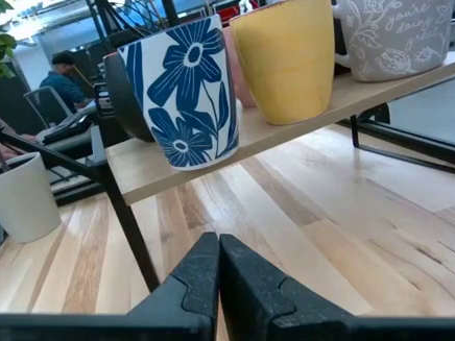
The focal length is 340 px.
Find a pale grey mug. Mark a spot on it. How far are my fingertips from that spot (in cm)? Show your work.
Where the fingertips would meet: at (220, 247), depth ≈ 10.9 cm
Pale grey mug: at (391, 38), depth ≈ 33.5 cm
Forward = object depth − fingertip depth = 33.5 − 10.9 = 22.6 cm
Right of the fingertips ≈ 19.3 cm
Down from the fingertips ≈ -17.0 cm
Straight-line distance = √(forward² + right² + down²) = √(22.6² + 19.3² + (-17.0)²) = 34.2 cm
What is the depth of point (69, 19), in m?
3.06
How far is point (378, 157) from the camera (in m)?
0.53
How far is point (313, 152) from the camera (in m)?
0.61
